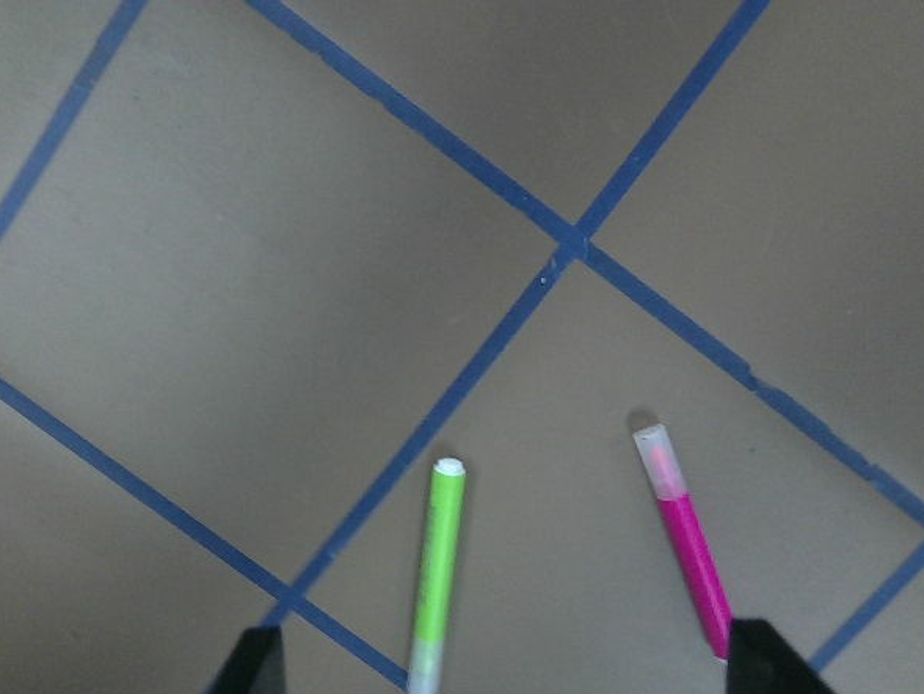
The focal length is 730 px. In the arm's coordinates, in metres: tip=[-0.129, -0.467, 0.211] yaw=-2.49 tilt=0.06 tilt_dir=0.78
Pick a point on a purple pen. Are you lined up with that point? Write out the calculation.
Purple pen: pixel (683, 525)
Where the gripper would land: (495, 439)
Gap right in the picture ~ 0.092 m
Gap up in the picture ~ -0.041 m
Picture right, in the arm's axes = (cos(yaw), sin(yaw)) = (cos(-2.49), sin(-2.49)) = (-0.795, -0.606)
Picture up, in the arm's axes = (-sin(yaw), cos(yaw)) = (0.606, -0.795)
Move = gap right * picture right + gap up * picture up = 0.092 * (-0.795, -0.606) + (-0.041) * (0.606, -0.795) = (-0.098, -0.023) m
Target = tip + move = (-0.129, -0.467) + (-0.098, -0.023) = (-0.227, -0.490) m
Distance to move = sqrt((-0.098)**2 + (-0.023)**2) = 0.101 m
Lined up (within 0.02 m)? 0.101 >= 0.02, so no
